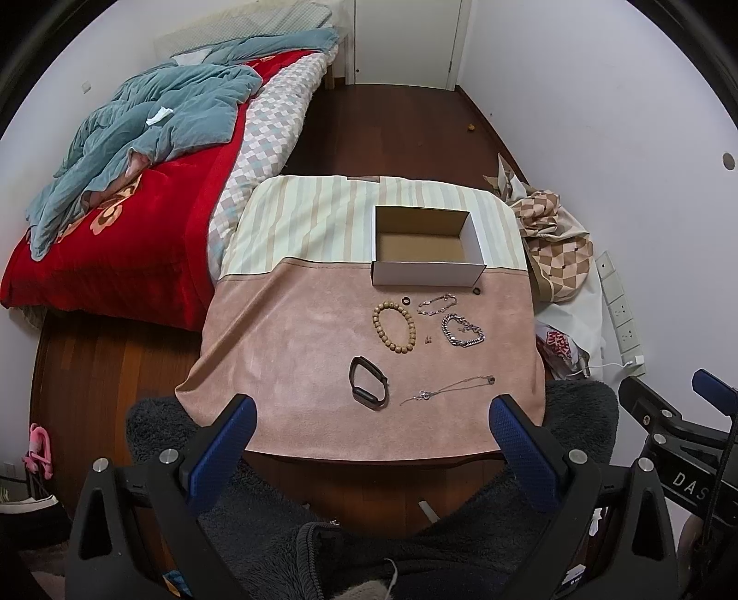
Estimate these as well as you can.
camera-to-small cloth-covered table at <286, 351> distance (millimetres)	417
farthest of the tiny charm at <428, 340> and the spot at <142, 380>	spot at <142, 380>
the empty white cardboard box at <390, 273> distance from viewpoint (millimetres)	437
the small cloth-covered table at <286, 351> ↔ the empty white cardboard box at <390, 273> distance (millimetres)	200
